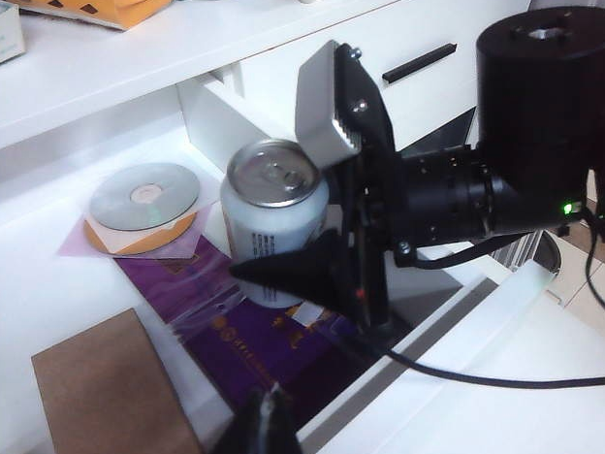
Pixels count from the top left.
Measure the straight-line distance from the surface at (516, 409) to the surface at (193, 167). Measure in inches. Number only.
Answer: 16.6
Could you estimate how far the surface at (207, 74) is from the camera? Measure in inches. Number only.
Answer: 18.6
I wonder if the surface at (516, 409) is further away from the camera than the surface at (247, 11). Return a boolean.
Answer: false
